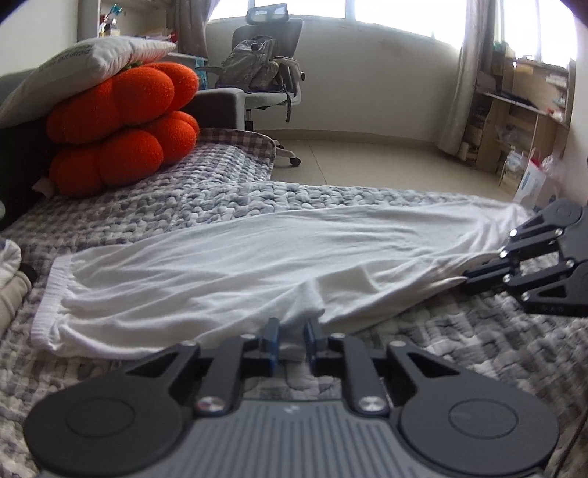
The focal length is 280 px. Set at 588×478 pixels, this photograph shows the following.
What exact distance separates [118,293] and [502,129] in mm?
2682

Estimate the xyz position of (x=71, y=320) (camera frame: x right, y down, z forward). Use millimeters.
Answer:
(-199, 56, 185)

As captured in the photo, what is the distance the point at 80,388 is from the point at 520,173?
7.434ft

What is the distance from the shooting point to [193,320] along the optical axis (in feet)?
0.555

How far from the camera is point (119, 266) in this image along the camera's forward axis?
234 millimetres

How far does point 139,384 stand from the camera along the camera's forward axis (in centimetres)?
6.0

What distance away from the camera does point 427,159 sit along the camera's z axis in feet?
6.314

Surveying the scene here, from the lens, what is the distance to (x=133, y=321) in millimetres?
179

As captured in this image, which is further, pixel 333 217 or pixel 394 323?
pixel 333 217

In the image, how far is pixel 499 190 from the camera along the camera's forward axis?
157.7cm

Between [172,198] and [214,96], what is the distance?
43.2cm

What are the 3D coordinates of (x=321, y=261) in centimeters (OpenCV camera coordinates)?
(2.6, 0.2, 23.7)

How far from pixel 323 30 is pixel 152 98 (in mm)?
1947

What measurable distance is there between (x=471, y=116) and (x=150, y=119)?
2508mm

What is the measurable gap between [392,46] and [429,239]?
2.278 m

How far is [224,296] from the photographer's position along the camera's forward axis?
0.632 ft

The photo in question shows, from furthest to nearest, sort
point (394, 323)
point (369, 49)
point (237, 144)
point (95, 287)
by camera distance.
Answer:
point (369, 49), point (237, 144), point (95, 287), point (394, 323)

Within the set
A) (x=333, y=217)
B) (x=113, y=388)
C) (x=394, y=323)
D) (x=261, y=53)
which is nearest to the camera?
(x=113, y=388)

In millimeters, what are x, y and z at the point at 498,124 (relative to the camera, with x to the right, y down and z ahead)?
(1766, -1154, 1633)

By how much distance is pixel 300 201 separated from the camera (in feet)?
1.112

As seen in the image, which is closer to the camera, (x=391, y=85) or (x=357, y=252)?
(x=357, y=252)

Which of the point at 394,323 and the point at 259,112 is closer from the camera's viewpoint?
the point at 394,323

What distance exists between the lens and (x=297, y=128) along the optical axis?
207.1 cm
